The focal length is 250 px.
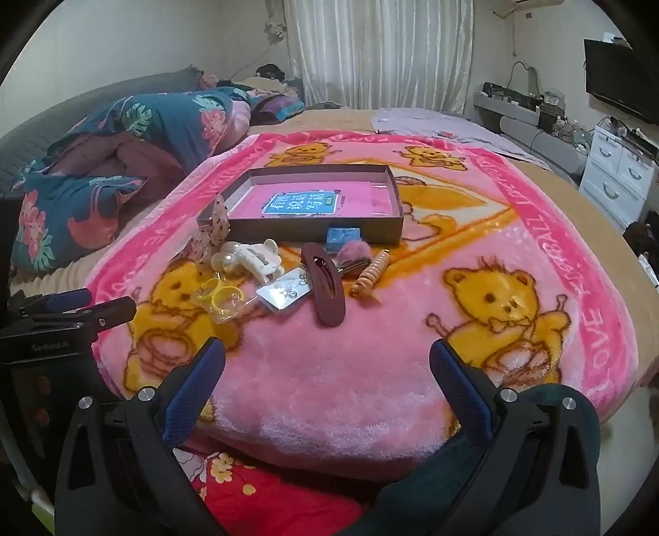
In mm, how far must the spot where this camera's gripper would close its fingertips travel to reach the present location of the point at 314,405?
105

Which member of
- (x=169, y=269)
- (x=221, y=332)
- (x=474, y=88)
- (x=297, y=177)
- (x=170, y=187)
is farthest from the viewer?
(x=474, y=88)

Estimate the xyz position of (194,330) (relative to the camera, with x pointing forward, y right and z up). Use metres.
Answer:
(0.241, -0.143, -0.065)

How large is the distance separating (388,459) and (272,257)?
9.53 inches

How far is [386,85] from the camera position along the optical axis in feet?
7.104

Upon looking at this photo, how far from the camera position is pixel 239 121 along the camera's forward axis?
873 millimetres

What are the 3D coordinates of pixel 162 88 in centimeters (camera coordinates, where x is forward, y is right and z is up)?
(119.3, -121.5, 134.6)

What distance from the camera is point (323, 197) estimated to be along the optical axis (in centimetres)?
43.7

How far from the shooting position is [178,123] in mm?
512

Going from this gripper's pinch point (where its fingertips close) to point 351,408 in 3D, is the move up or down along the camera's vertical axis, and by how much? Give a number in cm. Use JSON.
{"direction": "down", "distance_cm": 8.1}

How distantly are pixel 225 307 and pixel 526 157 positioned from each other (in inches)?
46.53

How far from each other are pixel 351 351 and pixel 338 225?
166 mm

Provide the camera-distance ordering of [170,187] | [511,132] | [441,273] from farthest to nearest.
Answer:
1. [511,132]
2. [170,187]
3. [441,273]

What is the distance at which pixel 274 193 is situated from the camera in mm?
483

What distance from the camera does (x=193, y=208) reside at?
1.592 ft

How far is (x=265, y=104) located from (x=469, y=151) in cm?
115.8

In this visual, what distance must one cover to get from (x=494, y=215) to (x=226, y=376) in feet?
1.605

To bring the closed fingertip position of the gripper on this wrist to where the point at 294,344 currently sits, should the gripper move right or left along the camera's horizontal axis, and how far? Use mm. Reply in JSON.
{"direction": "left", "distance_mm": 31}

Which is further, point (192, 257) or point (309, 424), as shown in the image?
point (192, 257)

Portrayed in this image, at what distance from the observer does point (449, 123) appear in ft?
3.728

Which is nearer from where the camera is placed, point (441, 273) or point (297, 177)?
point (441, 273)

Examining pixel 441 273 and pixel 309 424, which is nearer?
pixel 309 424

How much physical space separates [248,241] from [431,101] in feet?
9.663

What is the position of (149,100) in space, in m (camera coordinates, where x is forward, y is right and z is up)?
(0.436, -0.480, 0.461)

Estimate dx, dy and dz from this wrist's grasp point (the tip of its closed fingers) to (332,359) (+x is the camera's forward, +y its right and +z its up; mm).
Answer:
(86, 4, -42)

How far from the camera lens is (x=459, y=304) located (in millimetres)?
245

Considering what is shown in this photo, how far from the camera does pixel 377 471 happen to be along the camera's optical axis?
191 millimetres
